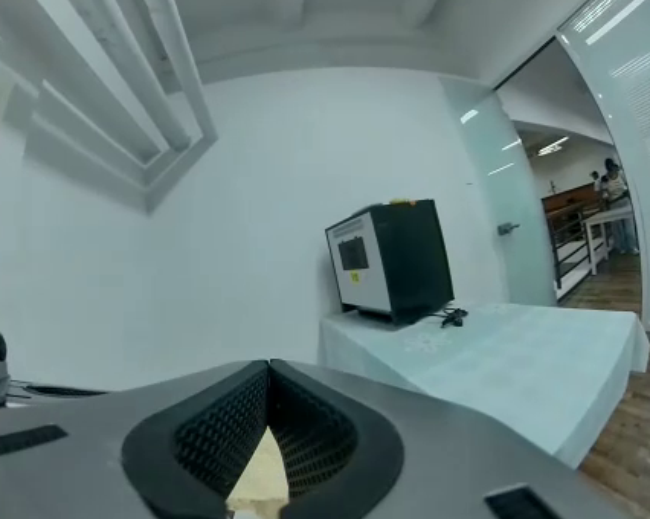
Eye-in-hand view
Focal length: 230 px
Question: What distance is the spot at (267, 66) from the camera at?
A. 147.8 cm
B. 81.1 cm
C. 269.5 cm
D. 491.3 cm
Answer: A. 147.8 cm

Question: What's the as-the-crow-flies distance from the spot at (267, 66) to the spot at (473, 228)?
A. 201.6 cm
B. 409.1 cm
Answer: A. 201.6 cm

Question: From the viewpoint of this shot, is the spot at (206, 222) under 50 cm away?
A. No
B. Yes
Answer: A. No

